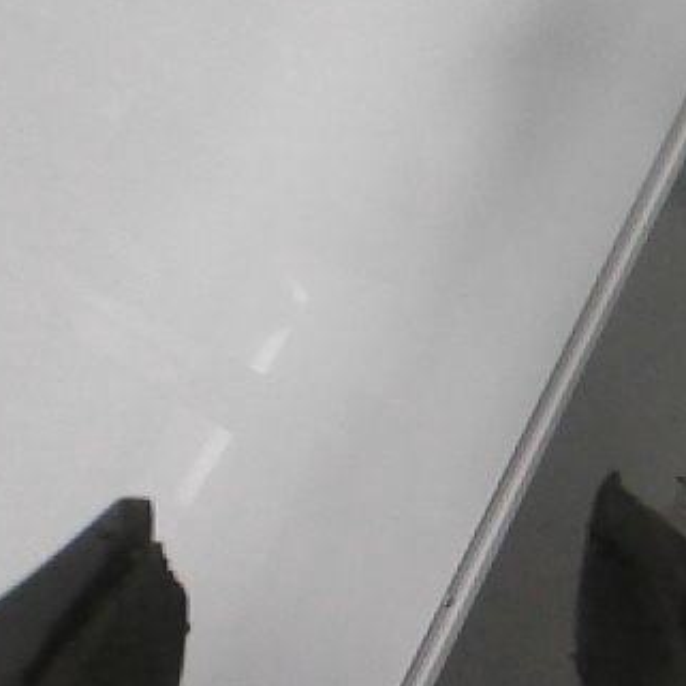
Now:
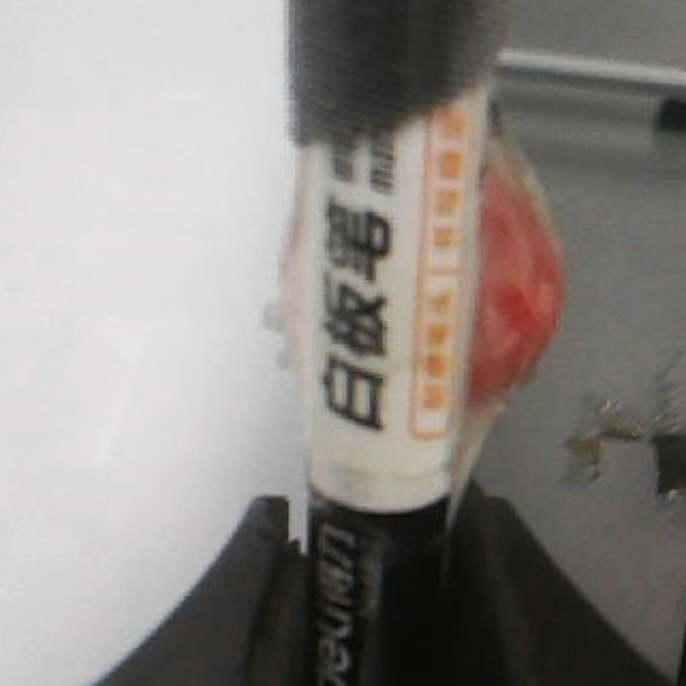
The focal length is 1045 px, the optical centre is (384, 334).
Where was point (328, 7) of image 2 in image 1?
moved
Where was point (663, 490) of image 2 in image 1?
out of view
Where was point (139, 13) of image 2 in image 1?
out of view
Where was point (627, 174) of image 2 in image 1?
out of view
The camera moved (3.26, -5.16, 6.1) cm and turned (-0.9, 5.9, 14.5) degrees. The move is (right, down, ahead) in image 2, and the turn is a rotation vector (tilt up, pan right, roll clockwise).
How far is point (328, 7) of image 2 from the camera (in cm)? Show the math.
Match in image 1: it moved, so can't triangulate
Depth ≈ 8.2 cm
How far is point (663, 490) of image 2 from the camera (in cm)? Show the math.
Match in image 1: out of view, so can't triangulate
Depth ≈ 103.2 cm
